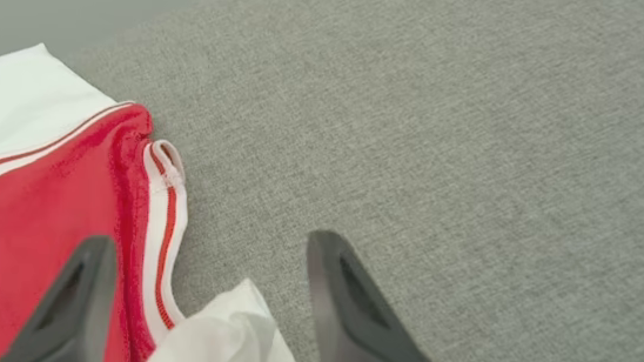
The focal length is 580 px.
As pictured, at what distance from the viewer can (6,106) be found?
0.883ft

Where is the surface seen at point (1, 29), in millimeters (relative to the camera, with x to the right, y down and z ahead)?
(-327, -158, 548)

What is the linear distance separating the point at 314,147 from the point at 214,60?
0.09 meters

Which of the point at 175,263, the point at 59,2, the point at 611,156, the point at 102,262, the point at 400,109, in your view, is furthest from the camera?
the point at 59,2

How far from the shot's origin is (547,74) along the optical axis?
0.26 metres

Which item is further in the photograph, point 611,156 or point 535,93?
point 535,93

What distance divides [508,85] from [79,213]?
0.585ft

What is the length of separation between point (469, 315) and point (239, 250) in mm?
75

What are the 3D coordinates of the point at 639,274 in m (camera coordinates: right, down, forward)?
(0.091, 0.028, 0.191)

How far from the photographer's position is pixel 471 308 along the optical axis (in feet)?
0.61

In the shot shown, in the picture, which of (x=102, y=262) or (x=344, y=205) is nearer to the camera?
(x=102, y=262)

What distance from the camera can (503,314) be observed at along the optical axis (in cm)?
18.3

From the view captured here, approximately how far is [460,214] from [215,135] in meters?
0.10

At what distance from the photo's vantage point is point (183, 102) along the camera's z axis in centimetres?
26.4

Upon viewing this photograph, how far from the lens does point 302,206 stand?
215 mm

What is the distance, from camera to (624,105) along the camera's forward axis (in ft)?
0.79

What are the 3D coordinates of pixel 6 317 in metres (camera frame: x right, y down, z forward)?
(-0.111, 0.049, 0.186)

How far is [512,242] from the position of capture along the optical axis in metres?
0.20

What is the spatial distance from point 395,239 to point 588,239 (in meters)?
0.06

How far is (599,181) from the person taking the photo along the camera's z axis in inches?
8.53

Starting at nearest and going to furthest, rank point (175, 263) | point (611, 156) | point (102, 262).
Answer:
point (102, 262) → point (175, 263) → point (611, 156)

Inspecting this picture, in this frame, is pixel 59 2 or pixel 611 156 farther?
pixel 59 2

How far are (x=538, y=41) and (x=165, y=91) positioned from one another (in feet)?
0.54
